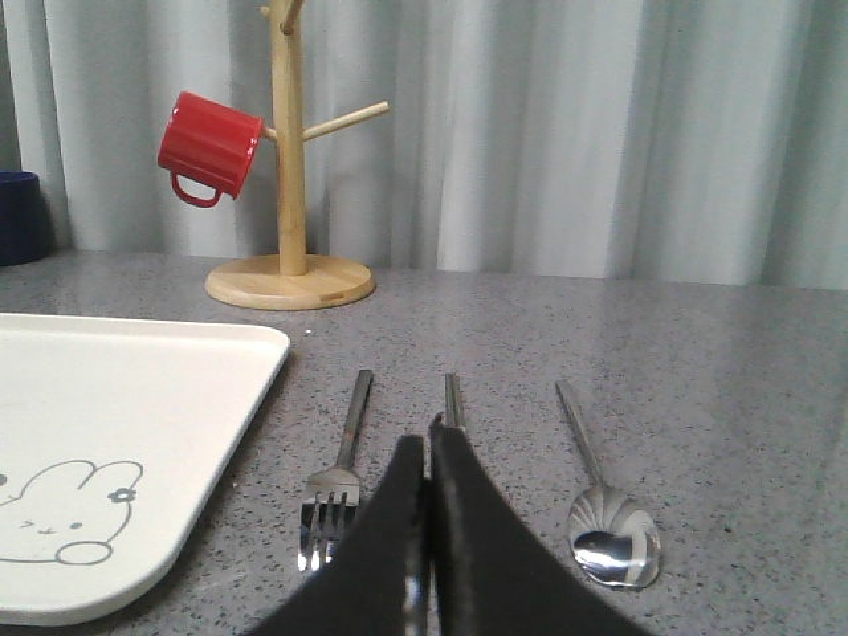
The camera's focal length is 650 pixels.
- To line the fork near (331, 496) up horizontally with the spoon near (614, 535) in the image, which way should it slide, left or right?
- Right.
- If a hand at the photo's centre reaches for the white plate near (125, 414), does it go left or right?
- Left.
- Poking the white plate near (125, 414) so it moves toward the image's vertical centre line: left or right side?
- Left.
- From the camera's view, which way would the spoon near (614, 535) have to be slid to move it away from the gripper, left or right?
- Right.
